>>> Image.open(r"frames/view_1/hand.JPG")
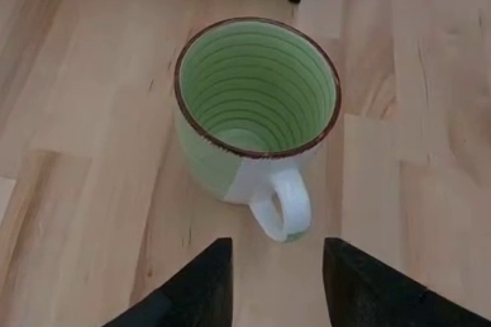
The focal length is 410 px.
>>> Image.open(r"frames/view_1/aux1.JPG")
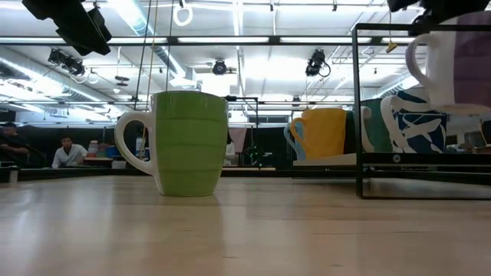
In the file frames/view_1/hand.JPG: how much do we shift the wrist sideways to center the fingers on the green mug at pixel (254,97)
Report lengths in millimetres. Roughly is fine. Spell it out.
Left six millimetres
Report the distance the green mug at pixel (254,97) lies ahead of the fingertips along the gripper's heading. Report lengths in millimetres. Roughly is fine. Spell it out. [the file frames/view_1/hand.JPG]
One hundred seventy-five millimetres
